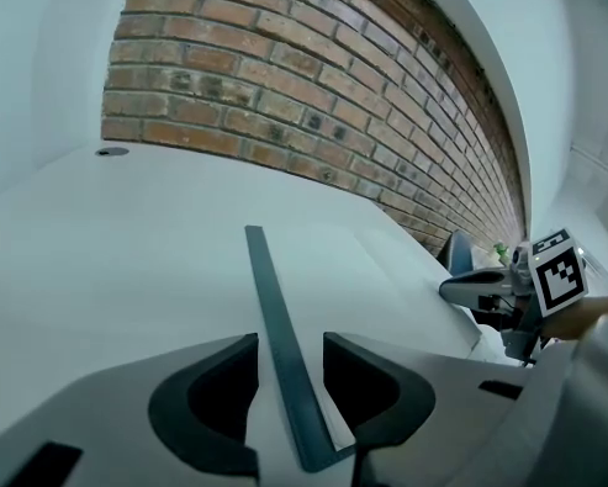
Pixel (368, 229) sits 360 mm from the camera.
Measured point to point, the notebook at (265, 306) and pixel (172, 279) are 71 mm apart.
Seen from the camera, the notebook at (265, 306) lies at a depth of 131 mm.
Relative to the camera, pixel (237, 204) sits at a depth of 241 mm.
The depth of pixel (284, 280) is 161 mm.
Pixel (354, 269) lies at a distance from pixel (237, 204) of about 174 mm.
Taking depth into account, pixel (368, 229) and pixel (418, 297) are 168 mm apart.
